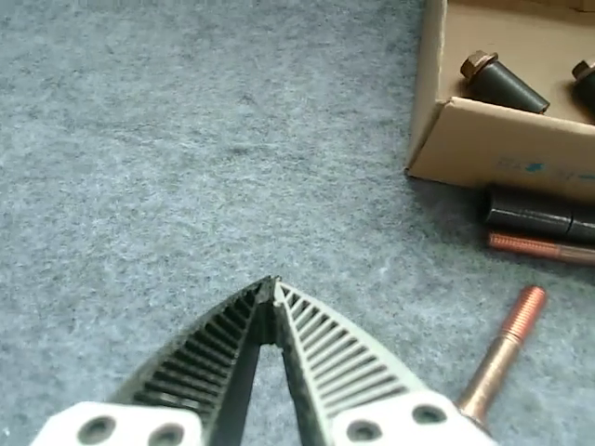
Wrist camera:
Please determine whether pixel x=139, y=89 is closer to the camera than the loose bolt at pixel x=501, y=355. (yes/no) No.
